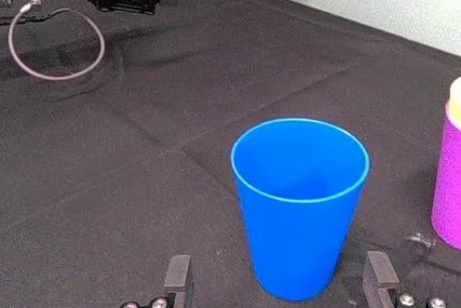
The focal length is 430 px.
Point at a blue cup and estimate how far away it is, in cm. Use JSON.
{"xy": [300, 205], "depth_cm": 17.4}
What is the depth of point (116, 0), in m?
0.40
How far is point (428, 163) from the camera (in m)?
0.32
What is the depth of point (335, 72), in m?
0.45
